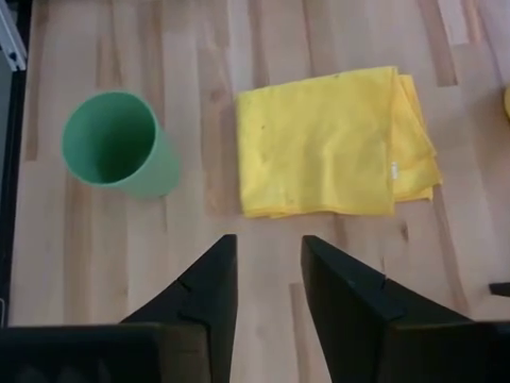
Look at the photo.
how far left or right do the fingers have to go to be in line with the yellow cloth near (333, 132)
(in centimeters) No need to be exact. 9 right
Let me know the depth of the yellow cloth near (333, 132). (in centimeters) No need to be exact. 39
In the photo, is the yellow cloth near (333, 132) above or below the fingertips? Above
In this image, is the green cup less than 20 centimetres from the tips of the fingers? Nope
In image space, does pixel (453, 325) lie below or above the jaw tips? Below
